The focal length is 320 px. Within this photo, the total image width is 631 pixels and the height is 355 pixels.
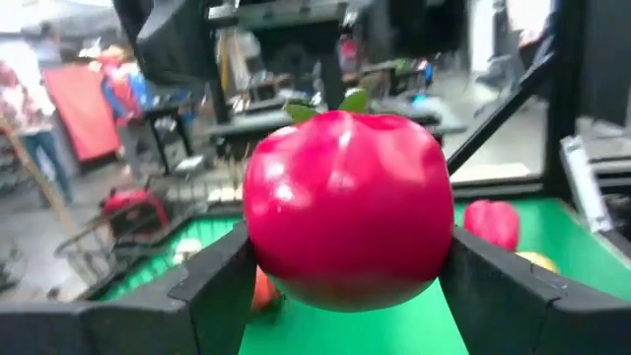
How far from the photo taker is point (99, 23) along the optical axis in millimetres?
4438

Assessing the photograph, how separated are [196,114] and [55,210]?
6.880 feet

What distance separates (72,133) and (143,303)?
5.507 metres

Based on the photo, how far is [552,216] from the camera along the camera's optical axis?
48.8 cm

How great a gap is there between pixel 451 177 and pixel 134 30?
628 mm

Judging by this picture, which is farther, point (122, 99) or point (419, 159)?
point (122, 99)

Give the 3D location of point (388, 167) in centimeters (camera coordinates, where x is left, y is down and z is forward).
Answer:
(-1.9, -0.4, 8.4)

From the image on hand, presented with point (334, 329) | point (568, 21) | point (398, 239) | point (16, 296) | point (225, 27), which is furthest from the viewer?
point (16, 296)

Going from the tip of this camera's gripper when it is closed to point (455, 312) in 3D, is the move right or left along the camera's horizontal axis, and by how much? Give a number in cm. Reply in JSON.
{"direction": "right", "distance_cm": 2.9}

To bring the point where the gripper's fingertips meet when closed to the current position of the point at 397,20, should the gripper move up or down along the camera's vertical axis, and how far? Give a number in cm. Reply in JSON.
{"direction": "up", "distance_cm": 10.1}

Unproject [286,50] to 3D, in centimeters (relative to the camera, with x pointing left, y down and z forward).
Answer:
(2.0, -8.0, 19.5)

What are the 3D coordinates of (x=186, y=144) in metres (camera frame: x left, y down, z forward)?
(1.919, -0.528, 4.648)

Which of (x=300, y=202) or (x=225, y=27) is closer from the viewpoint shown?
(x=300, y=202)

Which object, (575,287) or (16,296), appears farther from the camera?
(16,296)

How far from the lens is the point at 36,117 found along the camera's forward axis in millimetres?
3485

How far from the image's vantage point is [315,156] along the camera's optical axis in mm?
87

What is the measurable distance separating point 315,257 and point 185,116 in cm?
496.2

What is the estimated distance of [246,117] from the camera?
1.123 meters

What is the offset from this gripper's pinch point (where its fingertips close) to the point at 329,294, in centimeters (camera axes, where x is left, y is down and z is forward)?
(0.7, 1.3, -2.1)

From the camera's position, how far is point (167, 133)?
4506mm

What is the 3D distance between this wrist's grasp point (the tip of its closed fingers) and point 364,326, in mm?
282

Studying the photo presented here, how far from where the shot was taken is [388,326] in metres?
0.344

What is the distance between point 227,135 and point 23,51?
487.0 cm

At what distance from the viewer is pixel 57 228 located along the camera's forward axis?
3.262 m

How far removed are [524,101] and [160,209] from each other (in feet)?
9.120

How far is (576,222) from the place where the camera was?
0.463m

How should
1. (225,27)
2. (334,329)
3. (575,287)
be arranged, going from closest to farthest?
1. (575,287)
2. (225,27)
3. (334,329)
